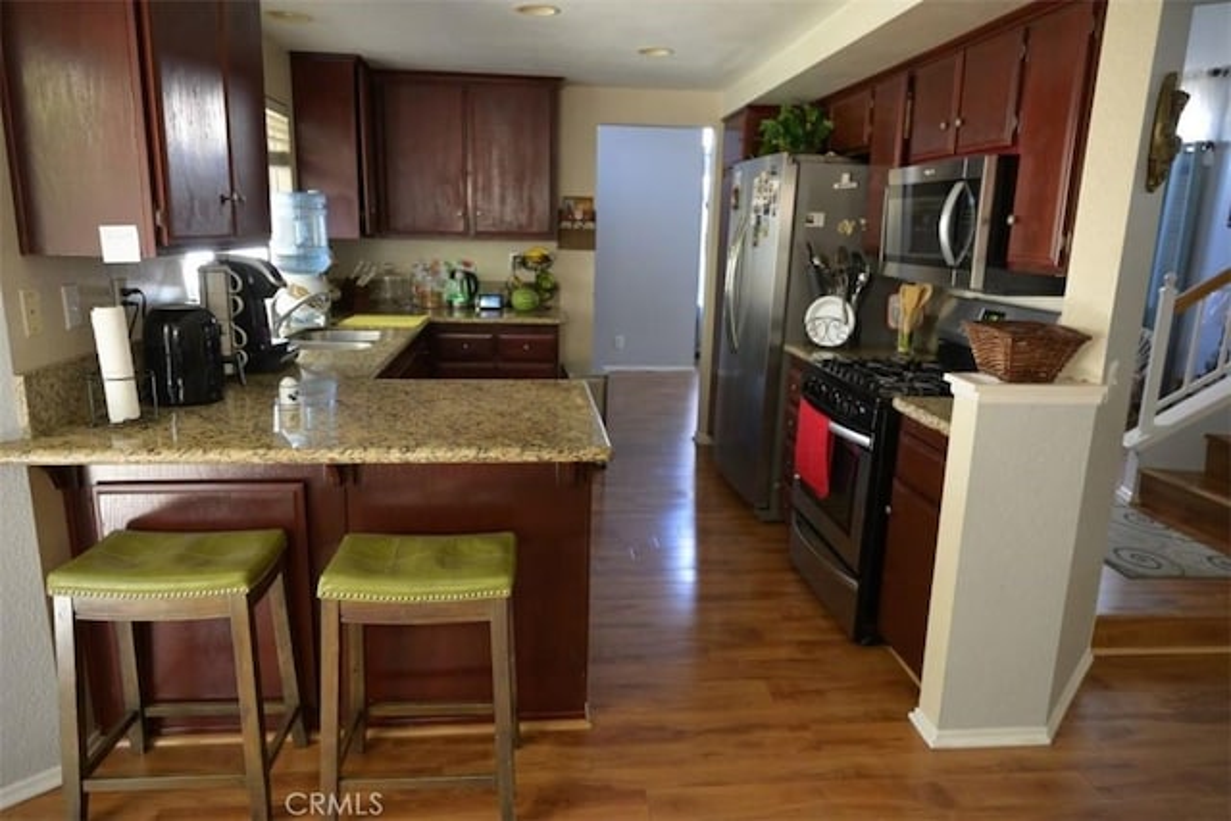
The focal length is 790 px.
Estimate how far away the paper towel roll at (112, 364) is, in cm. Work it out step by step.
Edges: (107, 306), (125, 422)
Physical span ≈ 30.0 cm
Apparent span = √((125 − 107)² + (422 − 306)²) = 117 px
Depth = focal length × physical span ÷ apparent span = 790 × 30.0 ÷ 117 = 202.6 cm
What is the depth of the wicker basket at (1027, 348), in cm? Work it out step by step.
Edges: (965, 334), (1091, 338)
Physical span ≈ 33.5 cm
Apparent span = √((1091 − 965)² + (338 − 334)²) = 126 px
Depth = focal length × physical span ÷ apparent span = 790 × 33.5 ÷ 126 = 210.0 cm
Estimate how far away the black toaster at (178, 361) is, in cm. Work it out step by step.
Edges: (181, 304), (181, 406)
Physical span ≈ 28.9 cm
Apparent span = 406 − 304 = 102 px
Depth = focal length × physical span ÷ apparent span = 790 × 28.9 ÷ 102 = 223.8 cm
